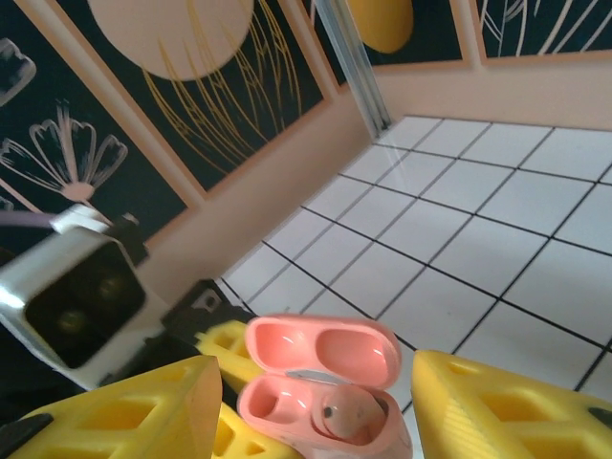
Please report the distance between the lens and the earbud. Measure in centimeters.
=> 11
Would you say the earbud is wider than 4 centimetres?
=> Nope
Find the distance between the pink case and the camera. Measure in centimeters.
=> 13
